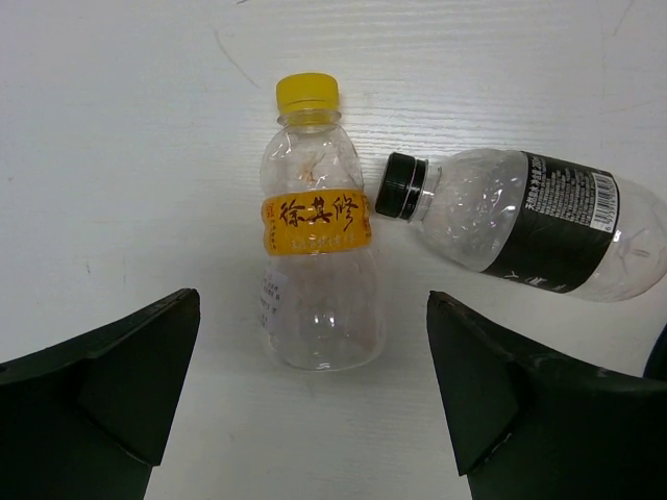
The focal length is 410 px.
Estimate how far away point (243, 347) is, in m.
0.263
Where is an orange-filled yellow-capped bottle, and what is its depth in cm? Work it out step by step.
Location: (320, 311)
Endpoints: (291, 76), (328, 368)
Apparent span = sqrt((328 - 291)^2 + (368 - 76)^2) = 294 px
True span ≈ 14.7 cm
Distance = focal length * true span / apparent span = 410 * 14.7 / 294 = 20.5 cm
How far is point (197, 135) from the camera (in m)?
0.245
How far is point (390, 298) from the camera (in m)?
0.251
